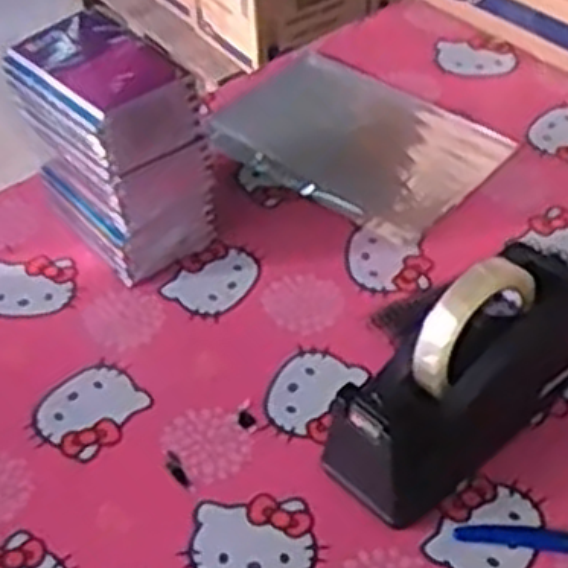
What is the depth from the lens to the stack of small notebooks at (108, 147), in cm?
85.6
